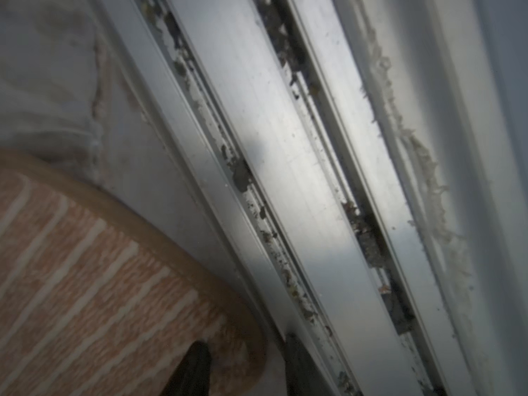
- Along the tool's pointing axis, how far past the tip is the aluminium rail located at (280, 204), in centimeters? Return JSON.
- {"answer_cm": 0.9}
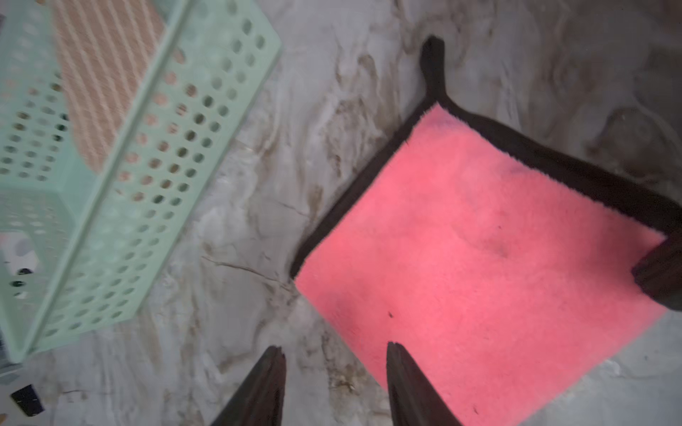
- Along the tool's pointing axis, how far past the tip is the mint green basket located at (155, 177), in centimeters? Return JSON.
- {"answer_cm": 11.0}
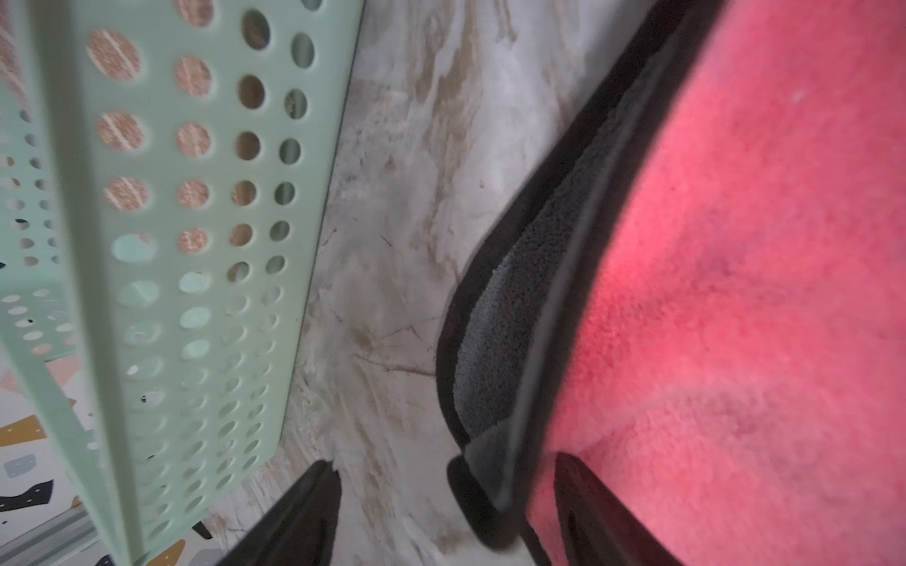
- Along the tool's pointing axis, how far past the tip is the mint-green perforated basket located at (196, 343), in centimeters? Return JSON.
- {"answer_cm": 3.0}
